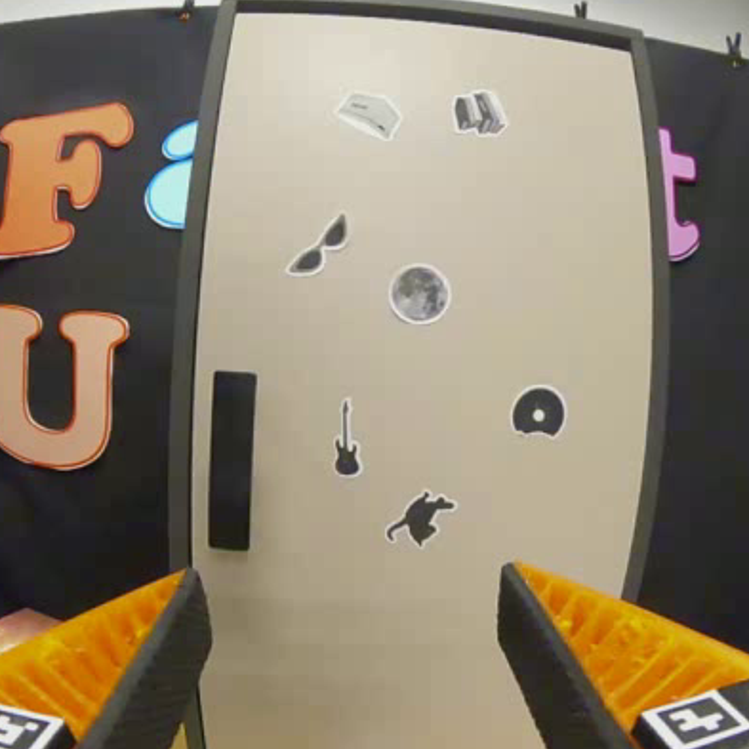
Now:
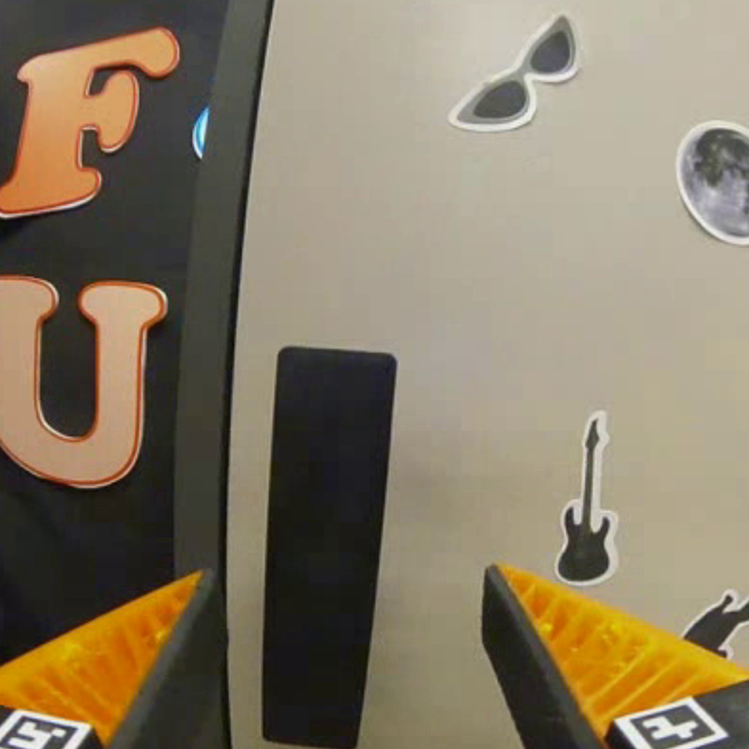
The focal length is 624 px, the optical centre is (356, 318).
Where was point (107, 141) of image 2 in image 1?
[77, 200]
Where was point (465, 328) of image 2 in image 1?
[289, 362]
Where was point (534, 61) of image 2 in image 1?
[326, 239]
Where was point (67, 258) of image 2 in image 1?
[48, 291]
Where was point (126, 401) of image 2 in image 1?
[98, 401]
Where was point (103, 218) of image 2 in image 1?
[77, 261]
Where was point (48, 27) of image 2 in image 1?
[22, 90]
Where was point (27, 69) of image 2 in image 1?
[7, 132]
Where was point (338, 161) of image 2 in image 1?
[235, 288]
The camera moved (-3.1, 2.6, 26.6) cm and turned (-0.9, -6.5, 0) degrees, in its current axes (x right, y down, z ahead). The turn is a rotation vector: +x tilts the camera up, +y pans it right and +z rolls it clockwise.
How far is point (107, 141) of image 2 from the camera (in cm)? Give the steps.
Same point in image 1: (77, 200)
Lens distortion: too large to triangulate
Estimated depth ≈ 78.4 cm
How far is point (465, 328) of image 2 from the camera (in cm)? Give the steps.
Same point in image 1: (289, 362)
Lens distortion: small
With the camera's turn undone = (289, 362) rotated by (0.9, 6.5, 0) degrees = (360, 352)
Disparity in x = 360 - 465 = -105 px
Pixels from centre = 360 - 356 = 4 px
Depth = (focal length * move right - pixels from centre * move ahead) / disparity = (624 * (-3.1) - 4 * 26.6) / (-105) = (-1934.4 - 106.4) / (-105) = -2040.8 / (-105) = 19.4 cm
